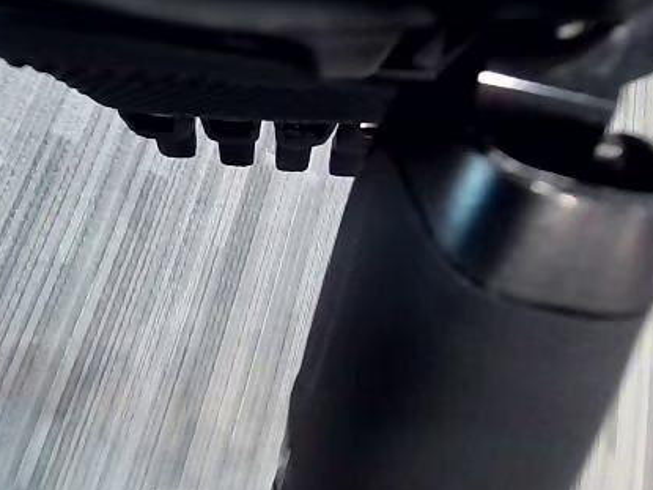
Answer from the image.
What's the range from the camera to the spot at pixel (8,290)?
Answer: Close to 46.0cm.
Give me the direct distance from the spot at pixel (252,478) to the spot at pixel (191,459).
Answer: Close to 7.6cm.
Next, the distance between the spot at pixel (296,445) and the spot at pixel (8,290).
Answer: Close to 49.8cm.
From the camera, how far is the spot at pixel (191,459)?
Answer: About 52.0cm from the camera.
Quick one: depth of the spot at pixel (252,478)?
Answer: Roughly 54.6cm from the viewpoint.
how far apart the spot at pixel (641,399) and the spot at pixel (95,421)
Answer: Around 83.0cm, point to point.
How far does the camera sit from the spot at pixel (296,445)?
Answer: Its depth is about 8.0cm.
